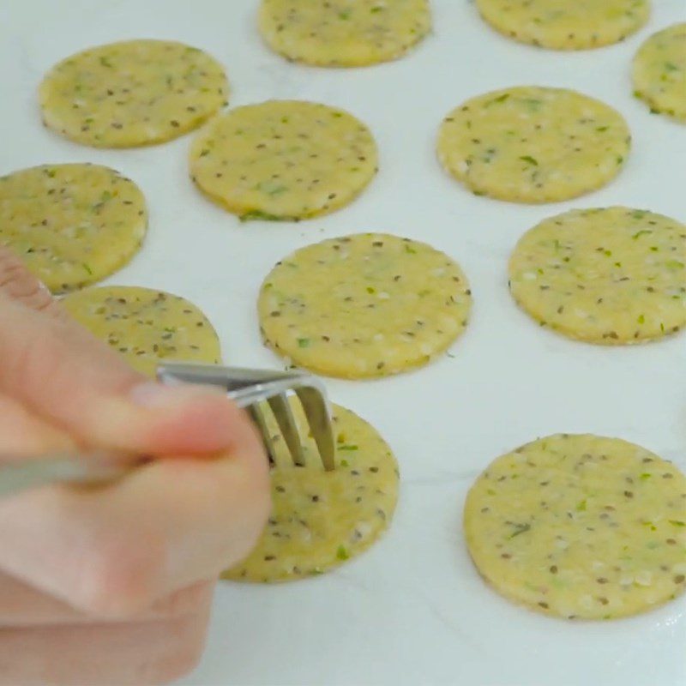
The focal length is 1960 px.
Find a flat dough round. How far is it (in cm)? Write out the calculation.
Position in the image: (364, 305)
Edge pixels: (259, 314), (470, 297)
Size in pixels = sqrt((470 - 259)^2 + (314 - 297)^2) = 212 px
Real size ≈ 5.7 cm
Depth = focal length * real size / size in pixels = 1960 * 5.7 / 212 = 52.7 cm
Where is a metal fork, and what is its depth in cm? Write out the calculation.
Position in the image: (273, 397)
Edge pixels: (162, 364), (332, 433)
Size in pixels = sqrt((332 - 162)^2 + (433 - 364)^2) = 183 px
Real size ≈ 4.1 cm
Depth = focal length * real size / size in pixels = 1960 * 4.1 / 183 = 43.9 cm
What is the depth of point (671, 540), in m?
0.461
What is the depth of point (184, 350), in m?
0.516
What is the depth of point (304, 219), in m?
0.566
